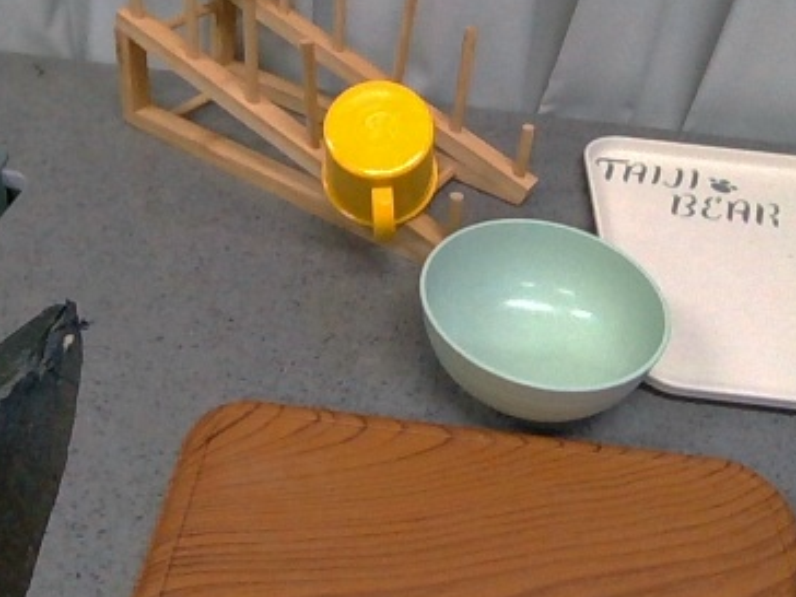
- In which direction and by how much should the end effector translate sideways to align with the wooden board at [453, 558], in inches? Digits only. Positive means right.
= 1.4
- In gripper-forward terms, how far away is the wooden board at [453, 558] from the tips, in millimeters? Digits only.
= 178
